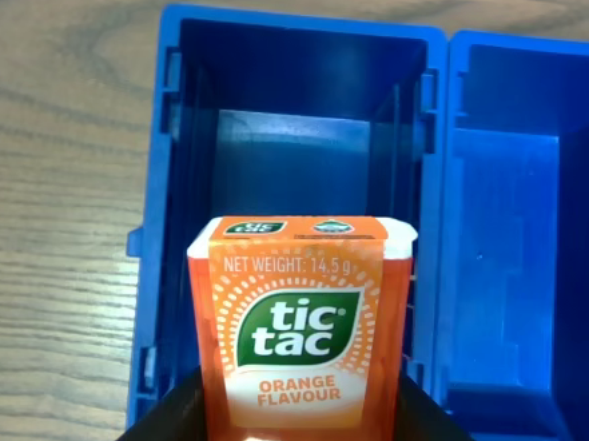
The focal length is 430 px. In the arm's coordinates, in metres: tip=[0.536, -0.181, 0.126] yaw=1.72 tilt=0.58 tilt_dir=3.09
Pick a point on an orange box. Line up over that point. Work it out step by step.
Orange box: pixel (303, 342)
Where the gripper would land: (292, 395)
Error right in the image ≈ 0.000 m
Error up in the image ≈ 0.015 m
Image right, in the arm's axes = (cos(yaw), sin(yaw)) = (cos(1.72), sin(1.72)) = (-0.149, 0.989)
Image up, in the arm's axes = (-sin(yaw), cos(yaw)) = (-0.989, -0.149)
Move = error right × image right + error up × image up = 0.000 × (-0.149, 0.989) + 0.015 × (-0.989, -0.149) = (-0.015, -0.002) m
New position = tip + move = (0.536, -0.181) + (-0.015, -0.002) = (0.521, -0.183) m
Length of the move = √((-0.015)² + (-0.002)²) = 0.015 m
Lined up already (within 0.02 m)? 0.015 < 0.02, so yes
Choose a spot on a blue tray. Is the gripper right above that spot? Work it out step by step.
Blue tray: pixel (434, 140)
Where the gripper would land: (292, 395)
Error right in the image ≈ 0.049 m
Error up in the image ≈ 0.072 m
Image right, in the arm's axes = (cos(yaw), sin(yaw)) = (cos(1.72), sin(1.72)) = (-0.149, 0.989)
Image up, in the arm's axes = (-sin(yaw), cos(yaw)) = (-0.989, -0.149)
Move = error right × image right + error up × image up = 0.049 × (-0.149, 0.989) + 0.072 × (-0.989, -0.149) = (-0.079, 0.038) m
New position = tip + move = (0.536, -0.181) + (-0.079, 0.038) = (0.457, -0.143) m
Length of the move = √((-0.079)² + 0.038²) = 0.088 m
Lined up (within 0.02 m)? 0.088 ≥ 0.02, so no
